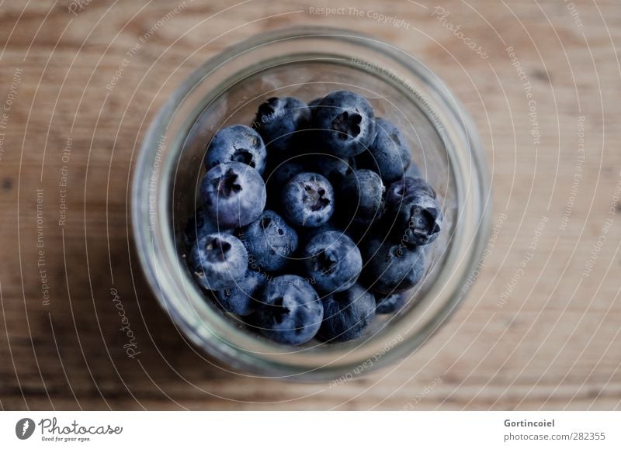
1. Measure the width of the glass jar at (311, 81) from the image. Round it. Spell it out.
Eight centimetres
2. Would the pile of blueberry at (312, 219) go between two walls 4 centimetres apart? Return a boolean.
False
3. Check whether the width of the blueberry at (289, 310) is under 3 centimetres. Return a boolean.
True
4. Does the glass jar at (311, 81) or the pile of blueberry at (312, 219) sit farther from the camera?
The glass jar
